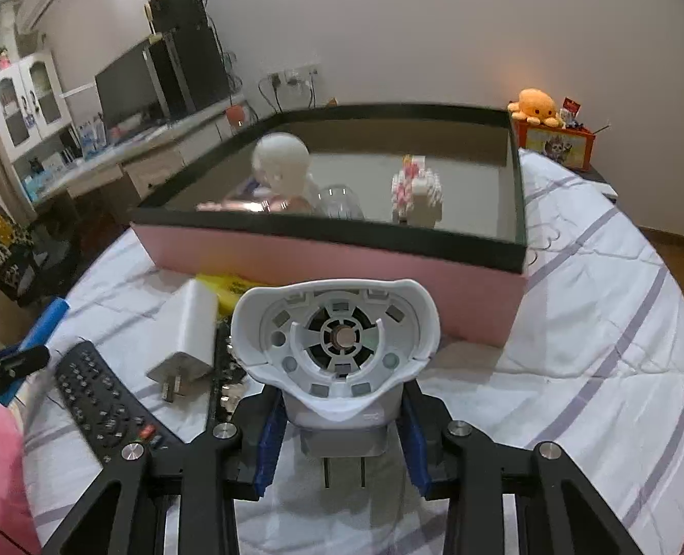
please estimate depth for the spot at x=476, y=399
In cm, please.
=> Somewhere near 11.8 cm.
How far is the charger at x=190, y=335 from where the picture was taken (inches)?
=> About 5.5 in.
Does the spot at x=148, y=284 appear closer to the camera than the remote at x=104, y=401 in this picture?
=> Nope.
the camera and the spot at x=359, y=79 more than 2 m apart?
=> Nope.
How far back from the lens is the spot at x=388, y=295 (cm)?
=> Looks like 8.7 cm.
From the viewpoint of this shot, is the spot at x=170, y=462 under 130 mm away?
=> Yep.
